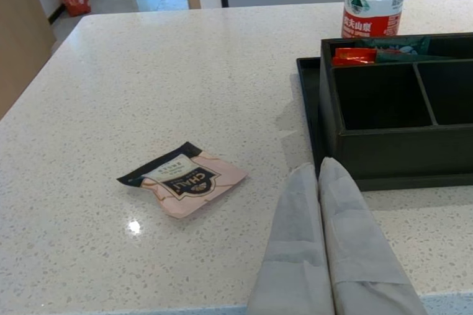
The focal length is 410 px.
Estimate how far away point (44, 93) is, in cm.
52.0
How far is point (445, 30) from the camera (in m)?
0.632
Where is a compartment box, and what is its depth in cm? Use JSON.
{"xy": [424, 117], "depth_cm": 35.3}
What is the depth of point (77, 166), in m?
0.415
